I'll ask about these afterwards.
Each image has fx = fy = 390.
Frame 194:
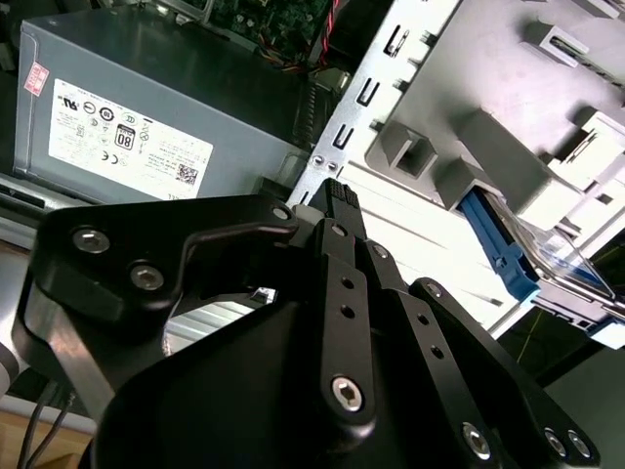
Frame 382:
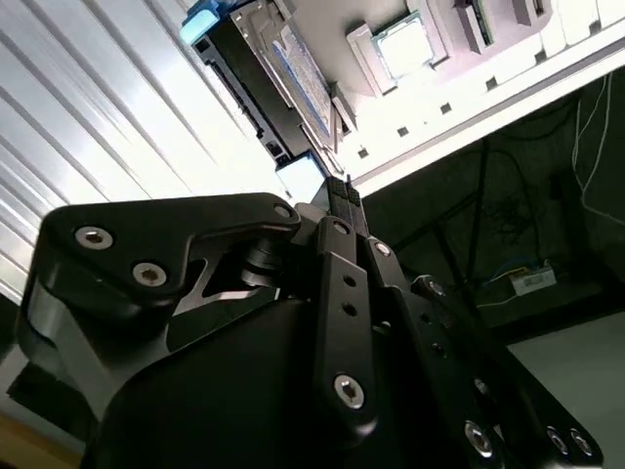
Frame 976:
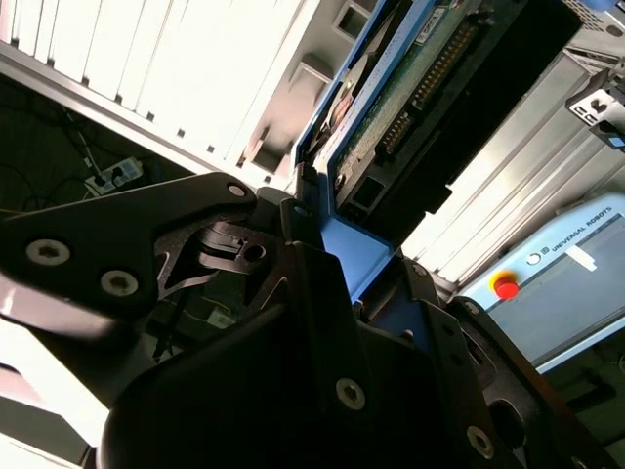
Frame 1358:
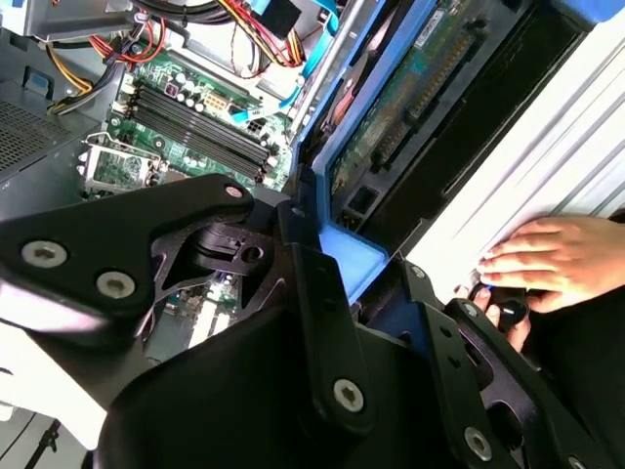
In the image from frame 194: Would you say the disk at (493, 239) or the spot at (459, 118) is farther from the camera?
The more distant is the spot at (459, 118).

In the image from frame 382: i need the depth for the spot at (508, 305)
Close to 1572 mm.

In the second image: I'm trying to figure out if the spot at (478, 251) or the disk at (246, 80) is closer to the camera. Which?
It's the disk at (246, 80).

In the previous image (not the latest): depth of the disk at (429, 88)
I'd estimate 114 mm.

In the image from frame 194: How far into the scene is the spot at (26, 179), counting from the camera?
That's 204 mm.

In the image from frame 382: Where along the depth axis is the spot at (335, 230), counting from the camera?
121 mm, roughly.

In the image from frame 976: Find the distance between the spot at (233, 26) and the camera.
About 408 mm.

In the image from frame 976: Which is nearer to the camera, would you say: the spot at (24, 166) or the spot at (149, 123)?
The spot at (149, 123) is closest.

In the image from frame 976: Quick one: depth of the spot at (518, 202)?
I'd estimate 501 mm.

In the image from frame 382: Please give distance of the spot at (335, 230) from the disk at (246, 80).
Just about 92 mm.

